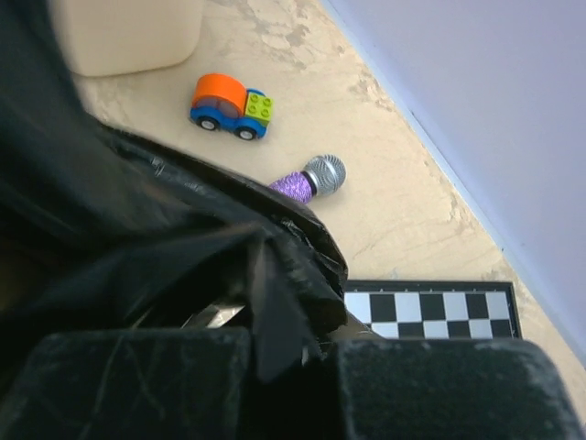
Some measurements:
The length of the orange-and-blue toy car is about 93 millimeters.
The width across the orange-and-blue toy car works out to 59 millimeters.
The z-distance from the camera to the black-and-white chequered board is 446 millimeters.
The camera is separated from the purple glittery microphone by 441 millimeters.
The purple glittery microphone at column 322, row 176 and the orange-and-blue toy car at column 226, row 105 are 142 millimeters apart.
